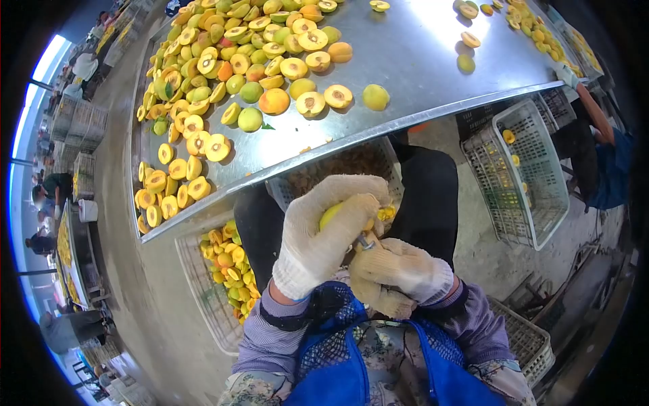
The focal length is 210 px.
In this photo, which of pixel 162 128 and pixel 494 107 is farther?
pixel 494 107

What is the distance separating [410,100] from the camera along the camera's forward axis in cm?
41.6

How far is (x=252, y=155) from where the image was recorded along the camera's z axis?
1.507 ft

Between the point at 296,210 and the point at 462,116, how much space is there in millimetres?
925

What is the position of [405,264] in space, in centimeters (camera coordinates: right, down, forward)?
(6.9, 6.1, 16.8)

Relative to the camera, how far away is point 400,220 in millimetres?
419

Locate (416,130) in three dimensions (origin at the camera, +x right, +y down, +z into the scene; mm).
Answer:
(369, -268, 784)

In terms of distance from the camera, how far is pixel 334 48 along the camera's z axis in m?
0.410

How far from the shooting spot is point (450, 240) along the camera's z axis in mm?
378

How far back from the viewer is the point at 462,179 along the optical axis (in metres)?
0.748

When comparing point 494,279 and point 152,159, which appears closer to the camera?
point 152,159

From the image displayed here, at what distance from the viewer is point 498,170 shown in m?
0.564

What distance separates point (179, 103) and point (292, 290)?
1.988ft

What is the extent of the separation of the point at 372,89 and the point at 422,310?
16.28 inches

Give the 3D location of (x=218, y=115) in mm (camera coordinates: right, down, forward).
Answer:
(-293, -213, 476)

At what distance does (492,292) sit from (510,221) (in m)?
0.370

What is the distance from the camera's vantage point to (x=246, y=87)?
434mm

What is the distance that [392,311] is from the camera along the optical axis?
0.562 ft

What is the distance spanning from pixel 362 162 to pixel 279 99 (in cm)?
39.8

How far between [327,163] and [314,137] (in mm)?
280
